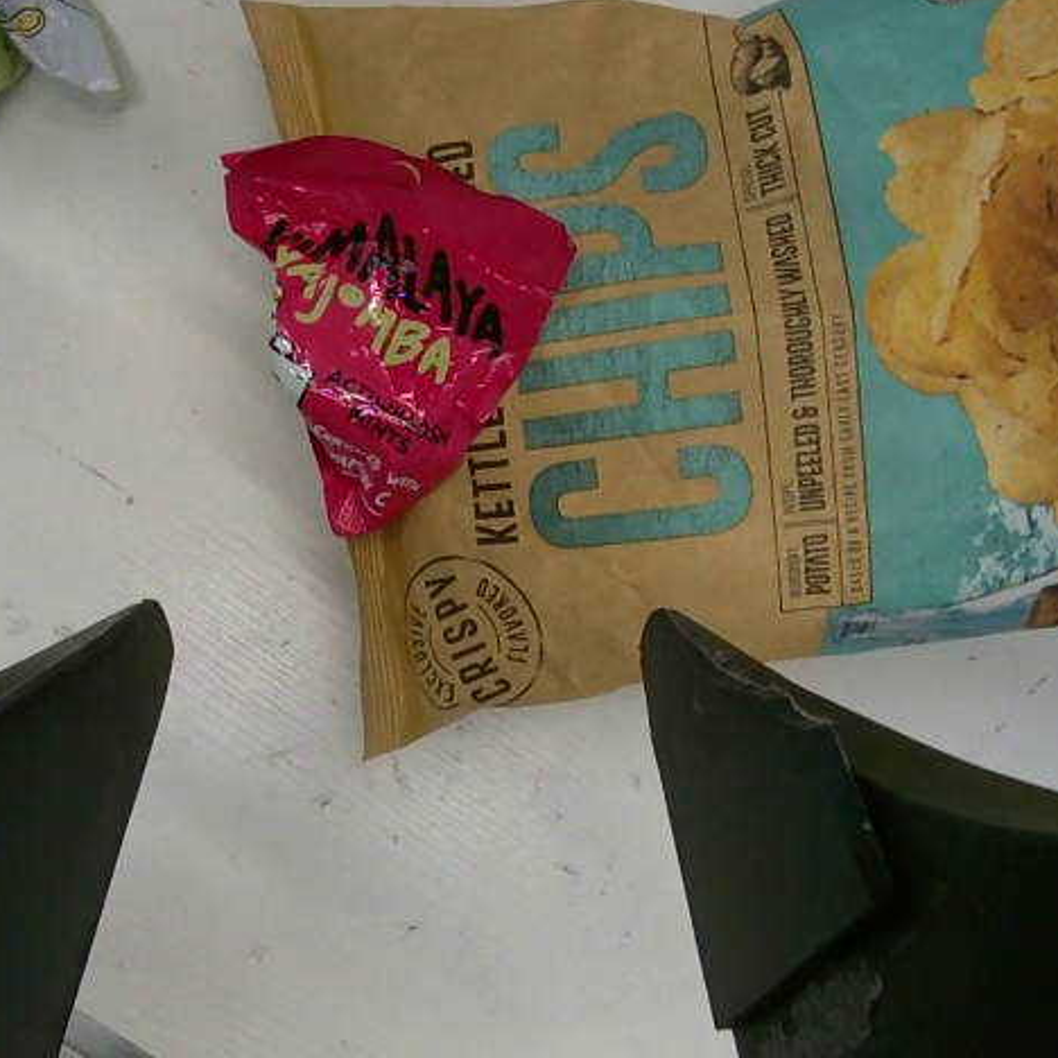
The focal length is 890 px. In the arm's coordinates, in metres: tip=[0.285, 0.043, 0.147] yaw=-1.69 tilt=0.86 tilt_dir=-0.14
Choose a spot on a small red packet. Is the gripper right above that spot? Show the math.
Small red packet: at (419, 288)
Going straight down, the gripper lands at: (412, 577)
Error right in the image: about 0.002 m
Error up in the image: about 0.074 m
Image right, in the arm's axes = (cos(yaw), sin(yaw)) = (cos(-1.69), sin(-1.69)) = (-0.119, -0.993)
Image up, in the arm's axes = (-sin(yaw), cos(yaw)) = (0.993, -0.119)
Move = error right * image right + error up * image up = 0.002 * (-0.119, -0.993) + 0.074 * (0.993, -0.119) = (0.073, -0.011) m
Goal = tip + move = (0.285, 0.043) + (0.073, -0.011) = (0.358, 0.032) m
Distance to move = sqrt(0.073^2 + (-0.011)^2) = 0.074 m
Lined up (within 0.02 m)? 0.074 >= 0.02, so no
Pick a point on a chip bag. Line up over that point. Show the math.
Chip bag: at (835, 403)
Going straight down, the gripper lands at: (412, 577)
Error right in the image: about 0.098 m
Error up in the image: about 0.044 m
Image right, in the arm's axes = (cos(yaw), sin(yaw)) = (cos(-1.69), sin(-1.69)) = (-0.119, -0.993)
Image up, in the arm's axes = (-sin(yaw), cos(yaw)) = (0.993, -0.119)
Move = error right * image right + error up * image up = 0.098 * (-0.119, -0.993) + 0.044 * (0.993, -0.119) = (0.032, -0.103) m
Goal = tip + move = (0.285, 0.043) + (0.032, -0.103) = (0.317, -0.060) m
Distance to move = sqrt(0.032^2 + (-0.103)^2) = 0.108 m
Lined up already (within 0.02 m)? 0.108 >= 0.02, so no
